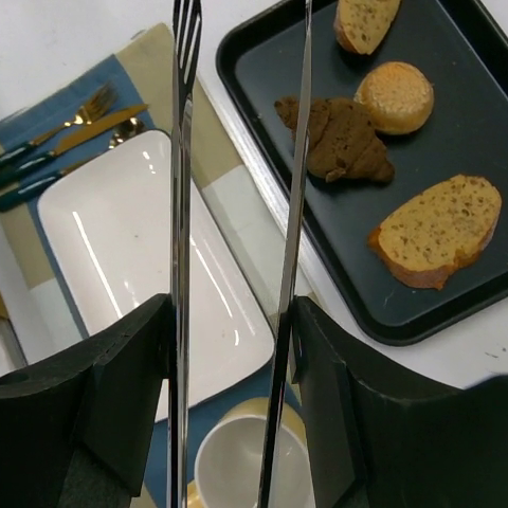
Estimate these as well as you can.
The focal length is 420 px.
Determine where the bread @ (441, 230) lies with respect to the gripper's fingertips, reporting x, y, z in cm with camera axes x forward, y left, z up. (20.4, -17.2, 3.7)
